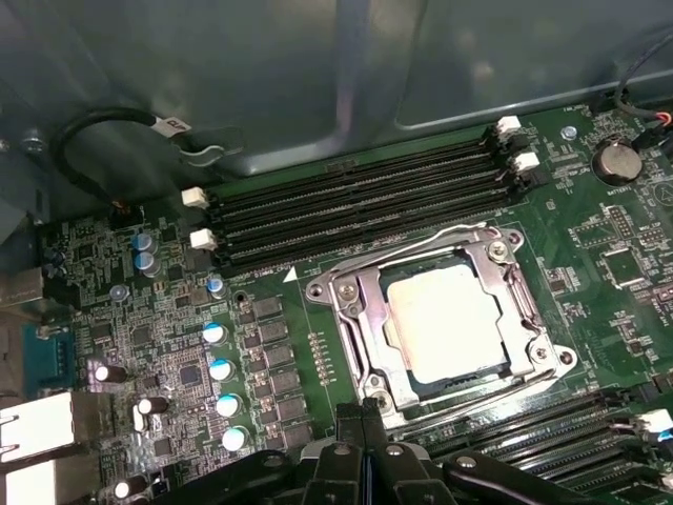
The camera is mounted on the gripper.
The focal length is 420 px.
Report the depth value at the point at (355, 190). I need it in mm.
194 mm

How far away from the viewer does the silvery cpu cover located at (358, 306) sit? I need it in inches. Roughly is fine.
7 in

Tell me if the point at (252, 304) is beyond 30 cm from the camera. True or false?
False

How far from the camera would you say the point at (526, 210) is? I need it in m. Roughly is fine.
0.20 m

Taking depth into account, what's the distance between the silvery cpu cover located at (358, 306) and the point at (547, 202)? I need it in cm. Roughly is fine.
11 cm

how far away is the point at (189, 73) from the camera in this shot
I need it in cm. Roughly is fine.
14 cm

